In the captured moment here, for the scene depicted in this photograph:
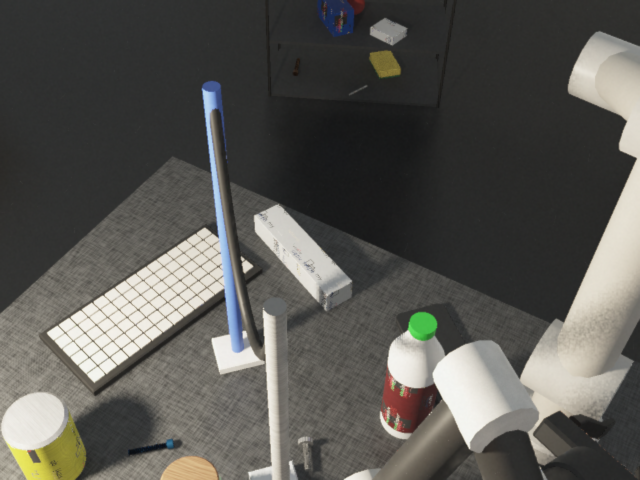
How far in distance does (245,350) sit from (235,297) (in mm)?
121

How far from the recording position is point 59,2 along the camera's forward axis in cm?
280.3

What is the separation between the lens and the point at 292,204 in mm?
2143

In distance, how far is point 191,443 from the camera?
3.274 feet

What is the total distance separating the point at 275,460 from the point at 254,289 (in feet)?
1.258

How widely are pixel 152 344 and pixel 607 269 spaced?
1.984 ft

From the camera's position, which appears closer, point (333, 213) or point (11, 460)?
point (11, 460)

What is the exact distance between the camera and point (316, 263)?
45.45 inches

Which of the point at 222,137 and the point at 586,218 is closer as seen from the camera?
the point at 222,137

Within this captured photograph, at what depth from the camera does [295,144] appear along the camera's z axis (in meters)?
2.310

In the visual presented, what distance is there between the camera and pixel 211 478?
859 mm

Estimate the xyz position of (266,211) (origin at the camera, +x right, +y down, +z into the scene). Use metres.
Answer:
(-0.083, -0.044, 1.224)

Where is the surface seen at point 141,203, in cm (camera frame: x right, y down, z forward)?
(-29.0, -5.9, 128.4)

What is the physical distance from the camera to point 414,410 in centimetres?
95.5

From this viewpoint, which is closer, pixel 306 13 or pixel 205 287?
pixel 205 287

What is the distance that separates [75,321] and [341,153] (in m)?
1.304

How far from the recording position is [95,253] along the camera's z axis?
120.9 centimetres
